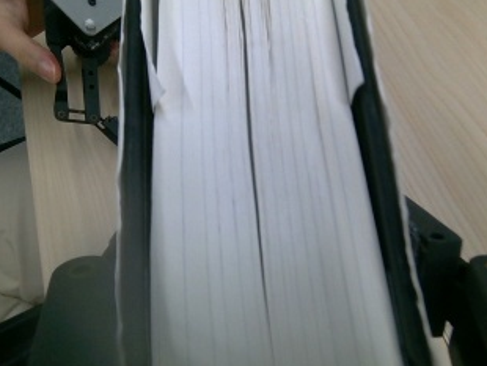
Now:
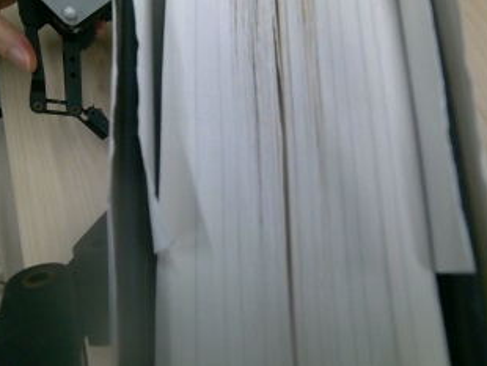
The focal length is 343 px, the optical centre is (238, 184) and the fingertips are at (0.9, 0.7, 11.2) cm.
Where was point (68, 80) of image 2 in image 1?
[87, 92]
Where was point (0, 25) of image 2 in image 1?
[30, 44]
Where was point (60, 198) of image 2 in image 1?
[76, 205]
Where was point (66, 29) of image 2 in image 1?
[85, 46]
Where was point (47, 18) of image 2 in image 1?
[69, 36]
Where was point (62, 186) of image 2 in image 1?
[78, 193]
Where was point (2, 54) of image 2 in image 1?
[31, 68]
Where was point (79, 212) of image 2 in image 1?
[93, 217]
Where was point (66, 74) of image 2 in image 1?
[85, 87]
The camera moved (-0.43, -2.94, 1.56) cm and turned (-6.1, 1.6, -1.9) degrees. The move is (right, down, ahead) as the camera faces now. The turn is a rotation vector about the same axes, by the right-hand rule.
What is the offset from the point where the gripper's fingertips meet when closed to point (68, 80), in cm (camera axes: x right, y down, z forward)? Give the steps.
Same point in image 1: (87, 92)
Lens distortion: small
With the camera's turn undone = (87, 92) rotated by (6.1, -1.6, 1.9) degrees = (74, 45)
Shift in y = 45 - 80 = -35 px
Pixels from centre = 45 - 184 = -139 px
Depth = (focal length * move down - pixels from centre * move ahead) / shift = (343 * (-2.94) - (-139) * 1.56) / (-35) = (-1008.42 - (-216.84)) / (-35) = -791.58 / (-35) = 22.6 cm
Right of the camera = (x - centre x) * depth / focal length = (68 - 238) * 22.6 / 343 = -11.2 cm
Down from the camera = (y - centre y) * depth / focal length = (80 - 184) * 22.6 / 343 = -6.9 cm
Offset = (right, down, depth) - fingertips = (-11.2, -6.9, 22.6) - (0.9, 0.7, 11.2) = (-12.1, -7.6, 11.4) cm
Between the fingers? no
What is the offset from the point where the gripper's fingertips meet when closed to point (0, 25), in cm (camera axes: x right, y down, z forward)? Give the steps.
Same point in image 1: (30, 44)
Lens distortion: small
With the camera's turn undone = (30, 44) rotated by (6.1, -1.6, 1.9) degrees = (11, -11)
Shift in y = -11 - 25 = -36 px
Pixels from centre = -11 - 184 = -195 px
Depth = (focal length * move down - pixels from centre * move ahead) / shift = (343 * (-2.94) - (-195) * 1.56) / (-36) = (-1008.42 - (-304.2)) / (-36) = -704.22 / (-36) = 19.6 cm
Right of the camera ~ -13.7 cm
Down from the camera ~ -9.2 cm
Offset = (right, down, depth) - fingertips = (-13.7, -9.2, 19.6) - (0.9, 0.7, 11.2) = (-14.6, -9.9, 8.4) cm
Between the fingers? no
